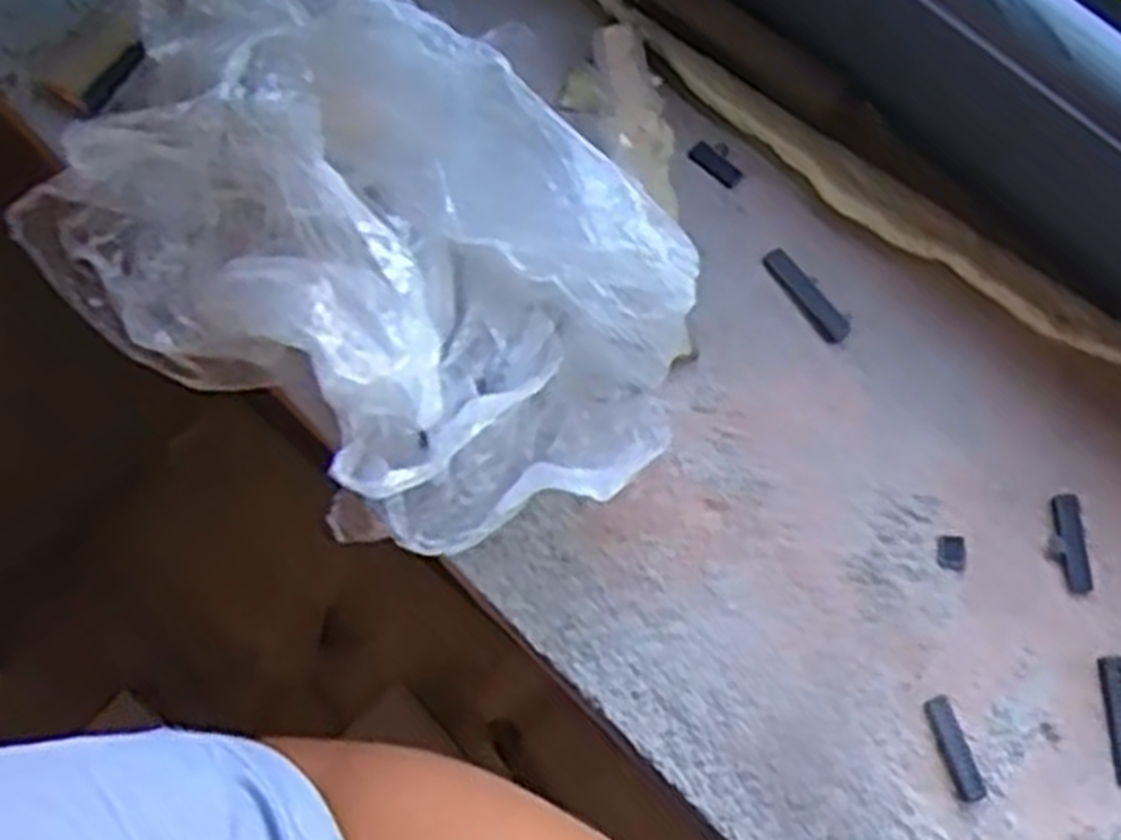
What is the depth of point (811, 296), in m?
0.430
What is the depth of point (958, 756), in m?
0.375
